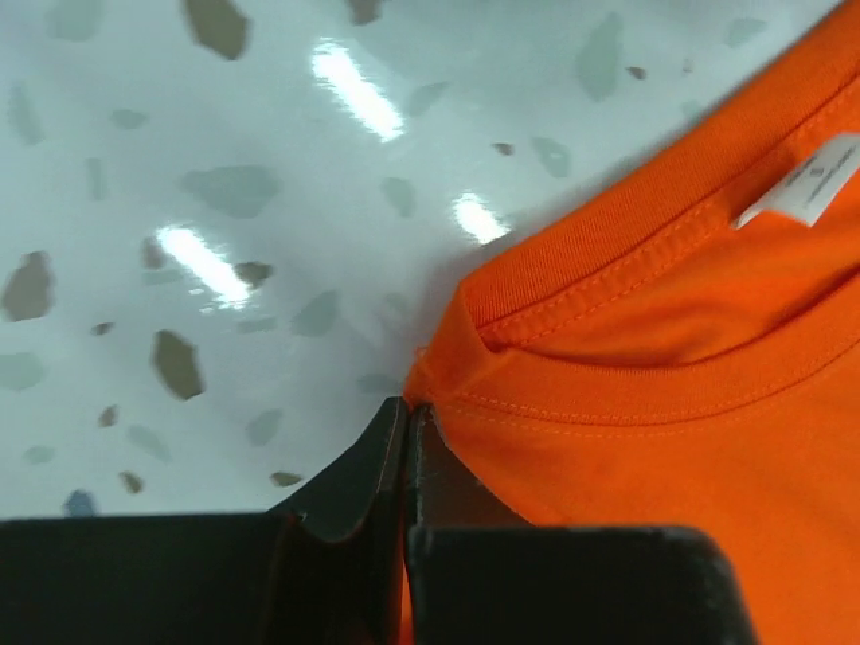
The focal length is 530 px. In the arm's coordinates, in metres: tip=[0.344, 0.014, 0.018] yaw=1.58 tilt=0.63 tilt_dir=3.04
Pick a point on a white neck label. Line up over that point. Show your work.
White neck label: pixel (801, 198)
Spot straight below the gripper: (408, 400)
Offset right in the image ≈ 0.107 m
Offset up in the image ≈ 0.060 m
Image right, in the arm's axes = (cos(yaw), sin(yaw)) = (cos(1.58), sin(1.58)) = (-0.009, 1.000)
Image up, in the arm's axes = (-sin(yaw), cos(yaw)) = (-1.000, -0.009)
Move = offset right * image right + offset up * image up = 0.107 * (-0.009, 1.000) + 0.060 * (-1.000, -0.009) = (-0.061, 0.106) m
Goal = tip + move = (0.344, 0.014) + (-0.061, 0.106) = (0.283, 0.120) m
Length of the move = sqrt((-0.061)^2 + 0.106^2) = 0.122 m
Lined up already (within 0.02 m)? 0.122 >= 0.02, so no
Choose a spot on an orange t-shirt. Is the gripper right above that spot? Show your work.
Orange t-shirt: pixel (649, 366)
Spot straight below the gripper: (408, 400)
Offset right in the image ≈ 0.076 m
Offset up in the image ≈ 0.008 m
Image right, in the arm's axes = (cos(yaw), sin(yaw)) = (cos(1.58), sin(1.58)) = (-0.009, 1.000)
Image up, in the arm's axes = (-sin(yaw), cos(yaw)) = (-1.000, -0.009)
Move = offset right * image right + offset up * image up = 0.076 * (-0.009, 1.000) + 0.008 * (-1.000, -0.009) = (-0.009, 0.076) m
Goal = tip + move = (0.344, 0.014) + (-0.009, 0.076) = (0.335, 0.090) m
Length of the move = sqrt((-0.009)^2 + 0.076^2) = 0.077 m
Lined up (within 0.02 m)? 0.077 >= 0.02, so no
